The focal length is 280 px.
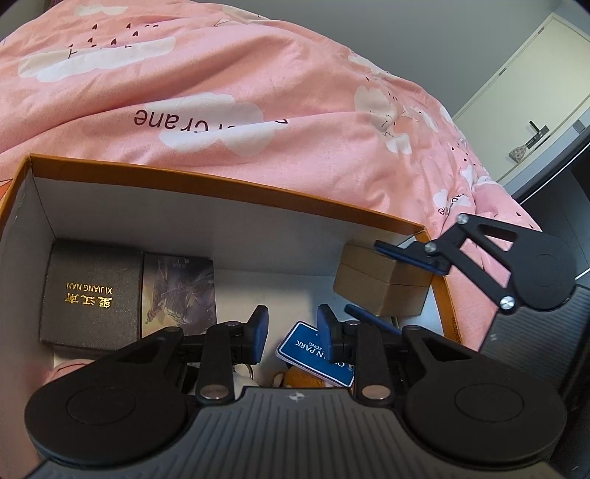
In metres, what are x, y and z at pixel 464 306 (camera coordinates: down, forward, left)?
(0.065, 0.253, -0.182)

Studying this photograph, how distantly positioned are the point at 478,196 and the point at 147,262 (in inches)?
29.50

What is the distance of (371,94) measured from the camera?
0.454 metres

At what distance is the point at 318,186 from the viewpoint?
297mm

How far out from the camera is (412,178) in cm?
49.9

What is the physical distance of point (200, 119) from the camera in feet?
0.874

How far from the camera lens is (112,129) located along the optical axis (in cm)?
21.1

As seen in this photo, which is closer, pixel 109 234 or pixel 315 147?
pixel 109 234

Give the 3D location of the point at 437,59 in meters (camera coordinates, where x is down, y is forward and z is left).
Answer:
(-1.447, 1.560, -1.098)

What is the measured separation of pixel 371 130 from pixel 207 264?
1.030ft

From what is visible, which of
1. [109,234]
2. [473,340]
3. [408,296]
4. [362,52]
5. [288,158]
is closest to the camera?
[109,234]

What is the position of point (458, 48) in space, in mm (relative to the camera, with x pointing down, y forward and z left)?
(-1538, 1440, -1265)

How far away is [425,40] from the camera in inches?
56.01

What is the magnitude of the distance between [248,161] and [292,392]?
252 mm

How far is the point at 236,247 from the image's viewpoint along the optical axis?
0.672 ft

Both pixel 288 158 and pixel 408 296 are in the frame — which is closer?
pixel 408 296

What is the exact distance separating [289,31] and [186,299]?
1.305ft

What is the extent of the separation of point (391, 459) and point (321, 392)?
26 mm

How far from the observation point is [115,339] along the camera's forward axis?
0.140 m

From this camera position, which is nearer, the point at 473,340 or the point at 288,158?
the point at 473,340

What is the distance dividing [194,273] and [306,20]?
1837 millimetres

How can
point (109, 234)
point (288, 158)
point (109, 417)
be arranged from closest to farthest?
1. point (109, 417)
2. point (109, 234)
3. point (288, 158)

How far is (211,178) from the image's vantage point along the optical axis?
136mm
